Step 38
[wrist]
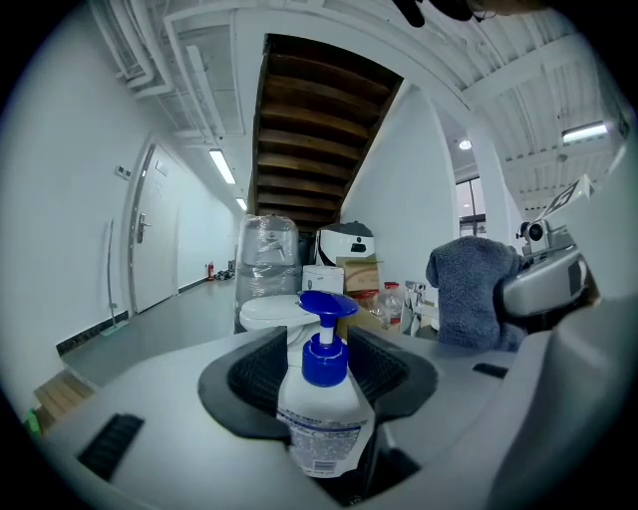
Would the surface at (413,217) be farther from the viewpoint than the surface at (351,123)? no
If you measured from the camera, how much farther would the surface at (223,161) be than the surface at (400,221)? The gap is 0.79 m.
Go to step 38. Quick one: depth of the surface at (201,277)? The surface at (201,277) sits about 2.84 m away.
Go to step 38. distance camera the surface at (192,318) Looks like 1.39 m.
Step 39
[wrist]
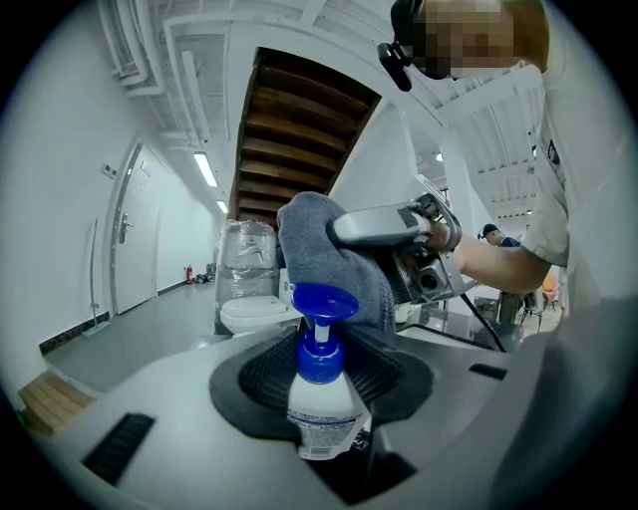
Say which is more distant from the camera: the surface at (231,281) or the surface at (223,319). The surface at (231,281).
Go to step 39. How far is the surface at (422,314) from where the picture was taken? The depth is 0.60 m.
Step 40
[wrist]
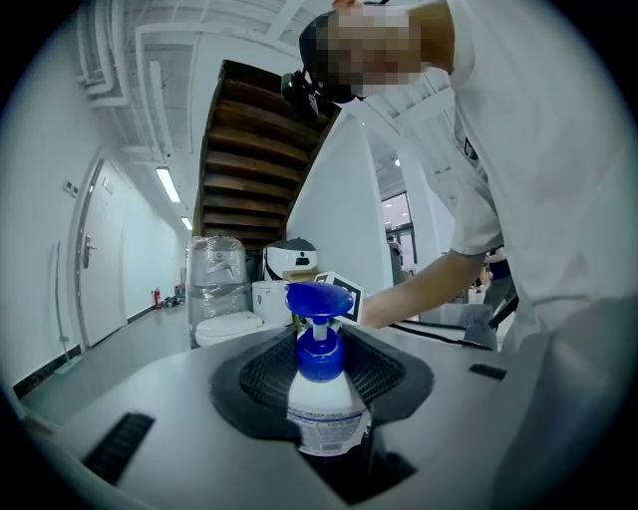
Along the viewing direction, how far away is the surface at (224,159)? About 1.32 m from the camera.
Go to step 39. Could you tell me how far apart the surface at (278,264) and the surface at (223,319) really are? About 0.72 m.
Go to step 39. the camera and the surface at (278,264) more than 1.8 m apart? no
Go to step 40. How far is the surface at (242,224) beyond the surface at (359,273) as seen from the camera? Close to 0.72 m.
